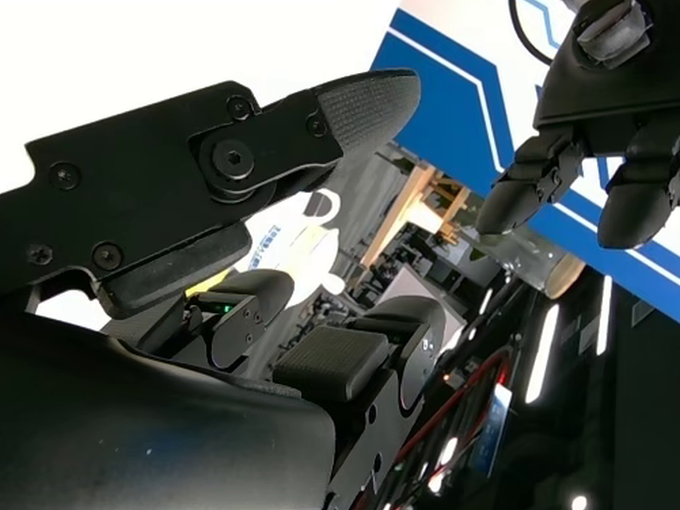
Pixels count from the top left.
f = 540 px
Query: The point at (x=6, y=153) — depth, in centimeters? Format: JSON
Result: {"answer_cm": 25.9}
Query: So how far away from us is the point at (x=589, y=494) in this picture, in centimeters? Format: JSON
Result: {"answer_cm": 345.3}
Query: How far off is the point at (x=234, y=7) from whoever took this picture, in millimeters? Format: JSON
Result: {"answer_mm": 358}
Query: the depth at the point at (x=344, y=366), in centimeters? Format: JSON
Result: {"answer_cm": 11.3}
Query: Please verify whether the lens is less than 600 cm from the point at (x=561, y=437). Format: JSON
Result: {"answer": true}
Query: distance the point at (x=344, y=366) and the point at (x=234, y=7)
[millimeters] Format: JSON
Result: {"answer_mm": 317}
